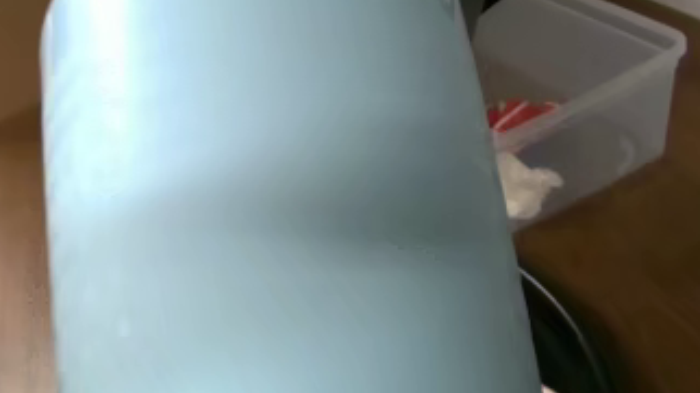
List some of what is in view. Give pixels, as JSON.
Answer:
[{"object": "red wrapper", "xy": [522, 116]}]

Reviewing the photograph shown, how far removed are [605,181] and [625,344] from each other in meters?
0.139

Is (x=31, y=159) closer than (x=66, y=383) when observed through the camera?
No

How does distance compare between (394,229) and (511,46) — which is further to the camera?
(511,46)

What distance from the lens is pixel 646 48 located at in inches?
21.58

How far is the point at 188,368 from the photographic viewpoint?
0.079 m

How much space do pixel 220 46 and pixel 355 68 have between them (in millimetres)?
17

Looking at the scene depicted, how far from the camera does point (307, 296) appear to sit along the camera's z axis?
0.081m

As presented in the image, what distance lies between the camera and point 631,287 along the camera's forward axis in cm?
48.0

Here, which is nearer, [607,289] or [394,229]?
[394,229]

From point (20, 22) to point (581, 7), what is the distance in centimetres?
59.3

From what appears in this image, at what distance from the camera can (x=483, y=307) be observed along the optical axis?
0.299 feet

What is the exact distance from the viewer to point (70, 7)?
4.03 inches

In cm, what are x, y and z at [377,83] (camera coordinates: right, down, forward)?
(0.3, -1.4, 9.2)

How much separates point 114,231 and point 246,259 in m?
0.019

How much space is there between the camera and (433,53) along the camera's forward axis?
0.330 feet

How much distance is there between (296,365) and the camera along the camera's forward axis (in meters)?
0.078

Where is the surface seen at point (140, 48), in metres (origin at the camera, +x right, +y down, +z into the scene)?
(-0.028, -0.020, 0.092)
